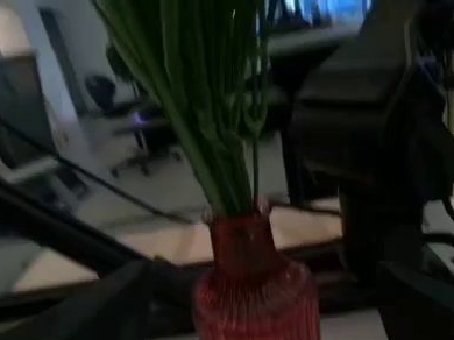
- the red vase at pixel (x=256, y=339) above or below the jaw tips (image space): Below
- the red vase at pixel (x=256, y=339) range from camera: 6 inches
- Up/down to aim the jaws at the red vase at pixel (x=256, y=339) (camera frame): Down
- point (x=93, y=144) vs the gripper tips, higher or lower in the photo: Higher
